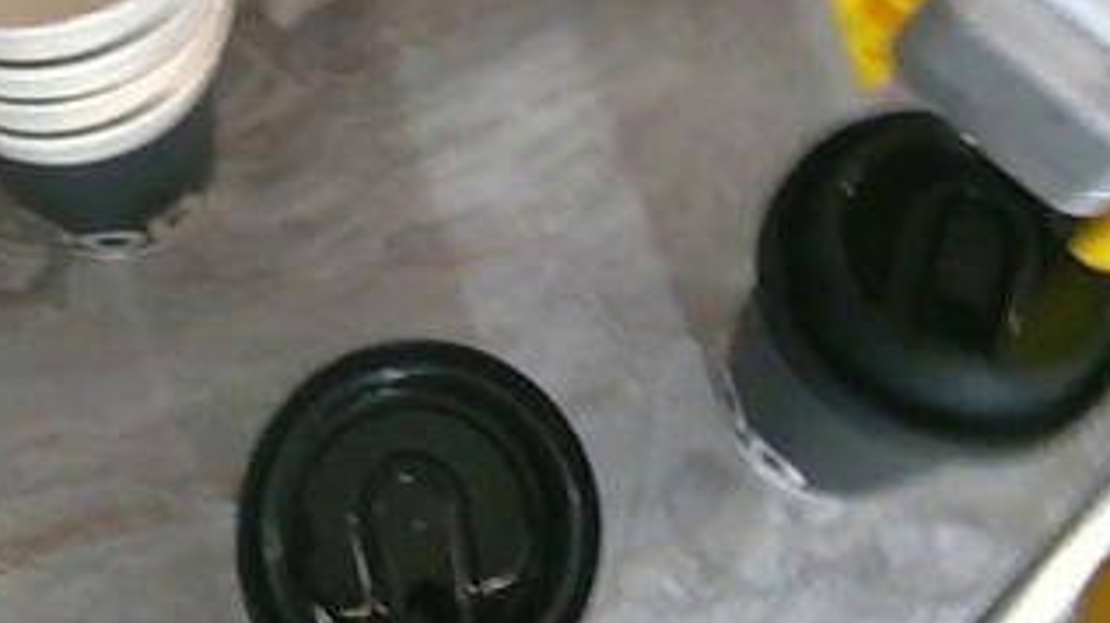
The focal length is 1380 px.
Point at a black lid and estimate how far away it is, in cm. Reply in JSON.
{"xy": [418, 537], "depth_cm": 34.8}
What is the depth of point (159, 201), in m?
0.407
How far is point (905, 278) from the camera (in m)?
0.313
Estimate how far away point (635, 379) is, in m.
0.428
